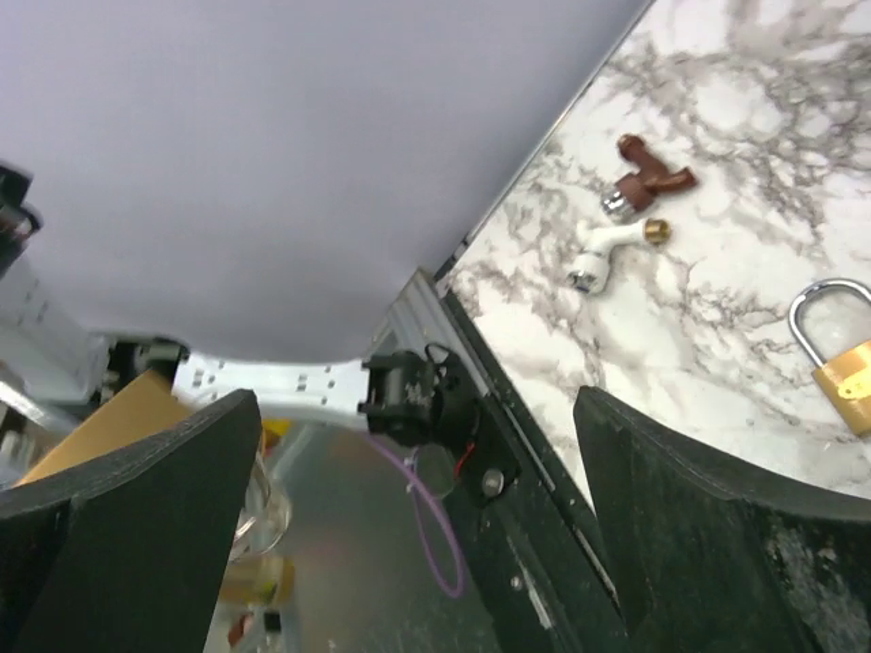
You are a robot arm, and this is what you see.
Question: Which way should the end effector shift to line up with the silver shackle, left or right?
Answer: The silver shackle? right.

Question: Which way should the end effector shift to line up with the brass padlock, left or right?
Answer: The brass padlock? right.

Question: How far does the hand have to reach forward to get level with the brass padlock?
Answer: Close to 11.8cm.

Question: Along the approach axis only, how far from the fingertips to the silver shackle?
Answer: Around 19.1cm forward.

